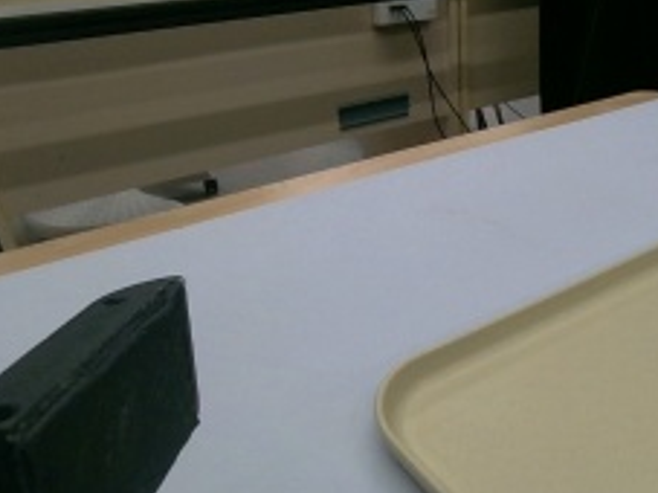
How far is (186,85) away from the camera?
4.377ft

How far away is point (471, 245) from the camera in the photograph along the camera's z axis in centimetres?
35.4

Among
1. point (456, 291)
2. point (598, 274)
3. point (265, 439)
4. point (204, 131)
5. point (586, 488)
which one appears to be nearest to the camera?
point (586, 488)

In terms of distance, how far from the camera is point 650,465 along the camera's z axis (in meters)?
0.191

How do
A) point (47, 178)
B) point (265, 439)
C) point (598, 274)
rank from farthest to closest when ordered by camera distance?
point (47, 178) > point (598, 274) > point (265, 439)

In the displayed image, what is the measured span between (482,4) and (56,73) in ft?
3.184

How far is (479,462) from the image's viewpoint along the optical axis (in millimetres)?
204

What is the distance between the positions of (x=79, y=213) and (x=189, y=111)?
311mm

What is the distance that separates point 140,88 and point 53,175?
0.239 m

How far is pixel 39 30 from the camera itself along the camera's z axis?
1.018m

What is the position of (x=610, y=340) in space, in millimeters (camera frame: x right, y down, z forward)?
(120, 40, 253)

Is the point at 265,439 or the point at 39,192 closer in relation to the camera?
the point at 265,439

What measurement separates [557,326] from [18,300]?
0.913 feet

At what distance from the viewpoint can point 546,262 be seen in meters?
0.327

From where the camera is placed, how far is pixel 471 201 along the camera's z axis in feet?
1.358

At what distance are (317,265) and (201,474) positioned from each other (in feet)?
0.505

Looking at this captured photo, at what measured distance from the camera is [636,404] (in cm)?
21.7

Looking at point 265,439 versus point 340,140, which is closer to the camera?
point 265,439

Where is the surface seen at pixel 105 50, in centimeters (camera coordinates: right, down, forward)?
(-41.6, -36.9, 125.6)

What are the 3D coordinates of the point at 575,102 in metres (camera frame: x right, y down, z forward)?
(0.578, -0.337, 1.417)

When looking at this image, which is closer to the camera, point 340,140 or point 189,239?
point 189,239

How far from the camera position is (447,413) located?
0.228 metres

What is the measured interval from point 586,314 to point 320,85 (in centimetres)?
124.9
